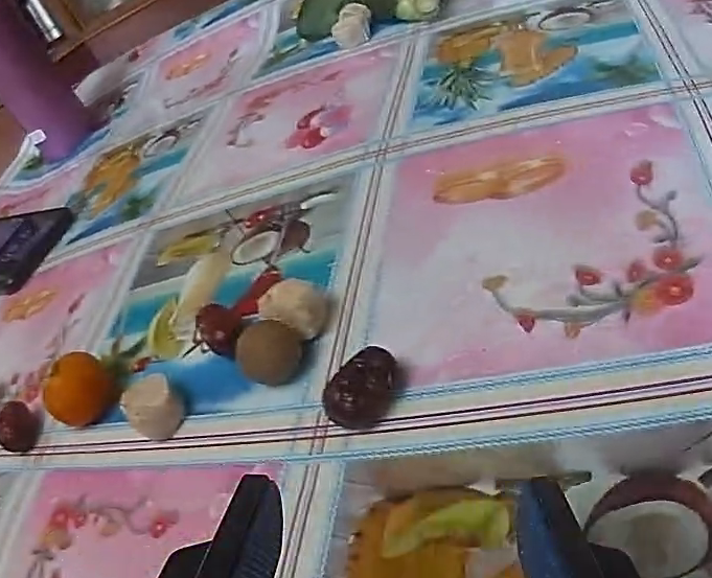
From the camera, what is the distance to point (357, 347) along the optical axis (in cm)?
21.9

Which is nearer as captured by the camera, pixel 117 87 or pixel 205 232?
pixel 205 232

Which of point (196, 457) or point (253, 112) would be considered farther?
point (253, 112)

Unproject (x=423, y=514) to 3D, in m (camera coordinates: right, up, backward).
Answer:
(0.018, -0.060, -0.164)

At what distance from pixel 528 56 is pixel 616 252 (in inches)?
6.37

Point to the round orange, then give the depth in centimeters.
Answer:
[81, 389], 24.3 centimeters

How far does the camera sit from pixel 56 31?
1.508 metres

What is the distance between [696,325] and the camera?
0.547ft

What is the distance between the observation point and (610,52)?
0.952 ft

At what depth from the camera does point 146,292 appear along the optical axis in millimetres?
308

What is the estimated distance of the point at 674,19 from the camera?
0.291m

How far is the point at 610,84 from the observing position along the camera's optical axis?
270 mm

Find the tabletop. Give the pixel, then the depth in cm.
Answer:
(606, 214), 21.3 cm

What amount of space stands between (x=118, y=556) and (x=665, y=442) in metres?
0.176

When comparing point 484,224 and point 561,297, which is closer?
point 561,297

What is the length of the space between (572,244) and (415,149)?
0.104 meters

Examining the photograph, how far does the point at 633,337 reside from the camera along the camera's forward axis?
174 mm

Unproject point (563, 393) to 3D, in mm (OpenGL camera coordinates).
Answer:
(58, -29, -171)
